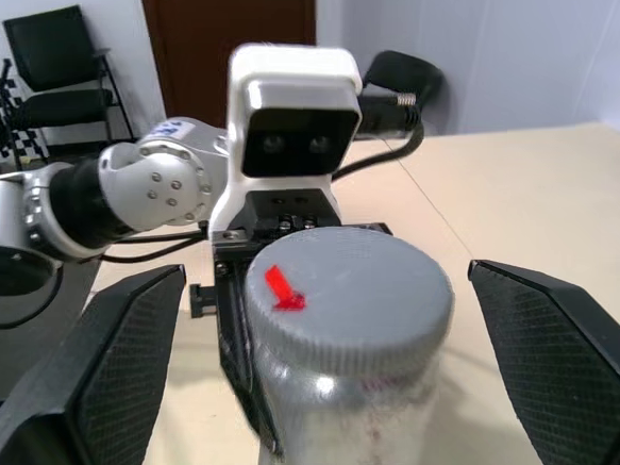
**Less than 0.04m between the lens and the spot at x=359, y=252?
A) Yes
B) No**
B) No

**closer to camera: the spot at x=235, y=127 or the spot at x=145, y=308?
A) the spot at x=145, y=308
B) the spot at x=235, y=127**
A) the spot at x=145, y=308

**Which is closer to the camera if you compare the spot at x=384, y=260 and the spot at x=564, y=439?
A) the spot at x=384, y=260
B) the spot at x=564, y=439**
B) the spot at x=564, y=439

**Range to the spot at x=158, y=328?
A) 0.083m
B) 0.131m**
A) 0.083m

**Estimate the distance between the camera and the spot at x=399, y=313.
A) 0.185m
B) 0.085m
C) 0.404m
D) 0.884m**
B) 0.085m

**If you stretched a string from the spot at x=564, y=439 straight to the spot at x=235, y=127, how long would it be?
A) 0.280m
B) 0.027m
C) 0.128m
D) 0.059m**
C) 0.128m

